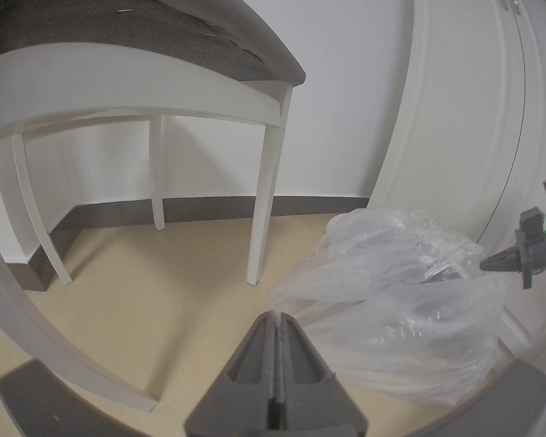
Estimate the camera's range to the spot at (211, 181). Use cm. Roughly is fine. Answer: 59 cm
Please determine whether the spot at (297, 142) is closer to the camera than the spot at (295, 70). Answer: no
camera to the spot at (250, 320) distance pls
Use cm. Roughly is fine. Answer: 33 cm
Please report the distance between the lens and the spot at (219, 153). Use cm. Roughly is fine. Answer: 55 cm
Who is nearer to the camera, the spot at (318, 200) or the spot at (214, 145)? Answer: the spot at (214, 145)
